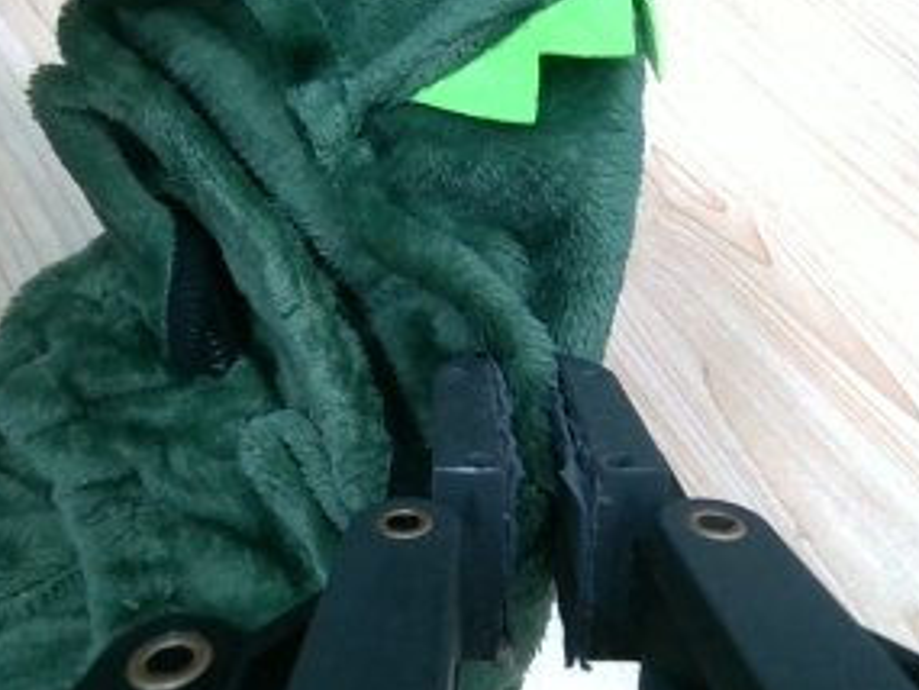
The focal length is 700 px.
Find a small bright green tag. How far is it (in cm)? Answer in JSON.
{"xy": [582, 27], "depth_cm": 9.3}
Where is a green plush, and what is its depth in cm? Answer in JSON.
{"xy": [69, 482], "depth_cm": 16.0}
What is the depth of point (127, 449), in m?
0.163
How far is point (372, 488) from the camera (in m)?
0.103
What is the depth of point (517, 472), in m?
0.084
